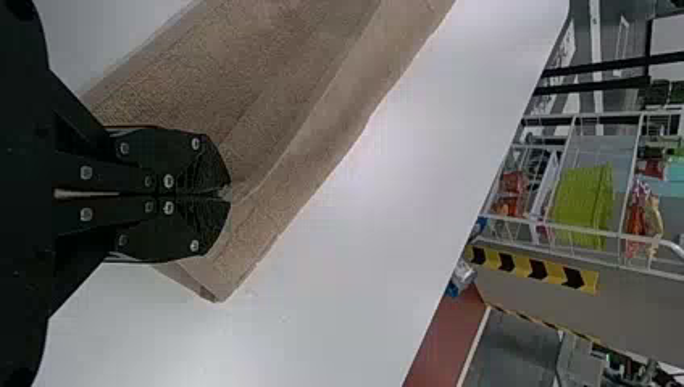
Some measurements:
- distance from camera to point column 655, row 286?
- 177.6 centimetres
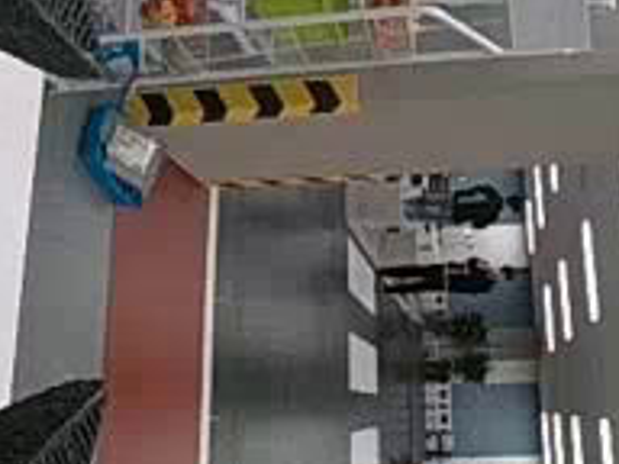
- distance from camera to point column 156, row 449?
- 258.4 centimetres
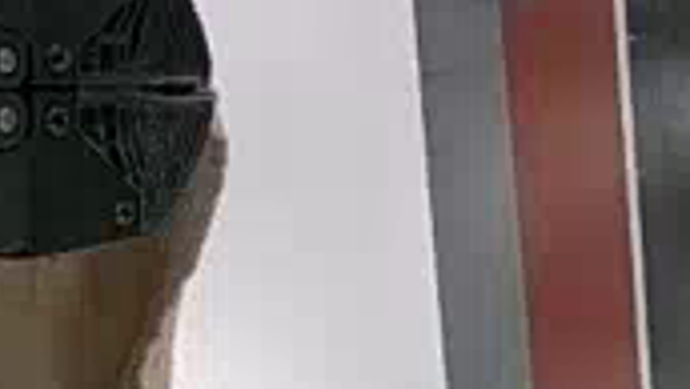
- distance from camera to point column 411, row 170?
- 58.8 centimetres
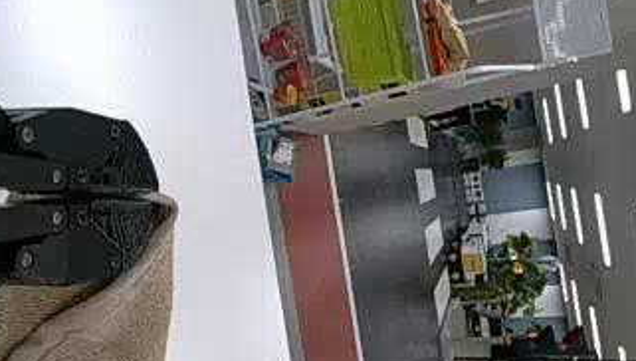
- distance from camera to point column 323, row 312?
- 263.2 centimetres
